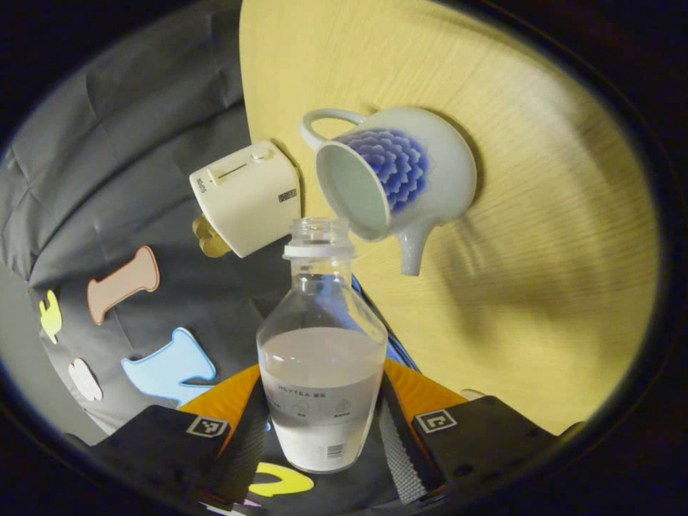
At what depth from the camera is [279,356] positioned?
0.279 feet

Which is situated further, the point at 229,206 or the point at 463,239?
the point at 229,206

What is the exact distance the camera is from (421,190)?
10.4 centimetres

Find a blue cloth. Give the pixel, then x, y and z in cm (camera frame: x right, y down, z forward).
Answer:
(394,345), at (9.9, 18.3, 39.5)

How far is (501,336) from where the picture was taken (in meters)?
0.17

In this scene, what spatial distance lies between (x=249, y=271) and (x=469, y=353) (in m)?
0.48

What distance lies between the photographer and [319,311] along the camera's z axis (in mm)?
95

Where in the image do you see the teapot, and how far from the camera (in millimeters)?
(400,179), 98 millimeters

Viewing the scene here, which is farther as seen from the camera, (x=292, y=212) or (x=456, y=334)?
(x=292, y=212)

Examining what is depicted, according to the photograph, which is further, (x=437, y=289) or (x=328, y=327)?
(x=437, y=289)

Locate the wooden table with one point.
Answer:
[536,214]

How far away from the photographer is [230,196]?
284 mm

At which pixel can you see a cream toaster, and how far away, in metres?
[246, 197], 0.296 metres

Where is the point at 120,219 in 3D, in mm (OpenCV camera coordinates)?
(-449, -94, 291)

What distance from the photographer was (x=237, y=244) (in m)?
0.38

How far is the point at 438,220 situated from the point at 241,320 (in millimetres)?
487

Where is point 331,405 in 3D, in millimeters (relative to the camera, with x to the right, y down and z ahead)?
(-3, 71, 78)

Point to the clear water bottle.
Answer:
(323, 358)

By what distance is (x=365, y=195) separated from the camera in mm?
144

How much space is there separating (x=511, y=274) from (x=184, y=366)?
0.64 m

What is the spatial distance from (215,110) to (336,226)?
507 mm

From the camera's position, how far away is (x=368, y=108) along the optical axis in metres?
0.15
